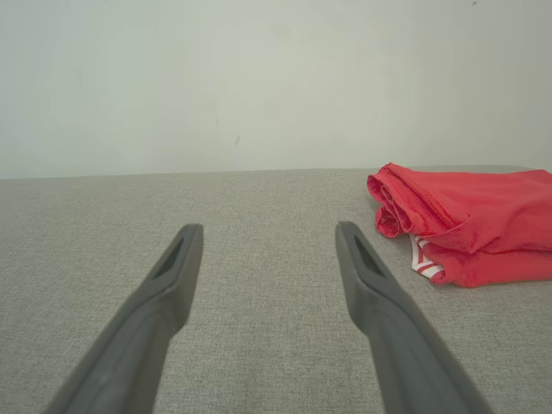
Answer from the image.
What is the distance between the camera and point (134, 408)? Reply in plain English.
Its depth is about 6 cm.
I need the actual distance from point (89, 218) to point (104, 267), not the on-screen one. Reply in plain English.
About 10 cm.
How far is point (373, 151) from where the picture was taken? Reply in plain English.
About 61 cm from the camera.
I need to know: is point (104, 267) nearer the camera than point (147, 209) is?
Yes.
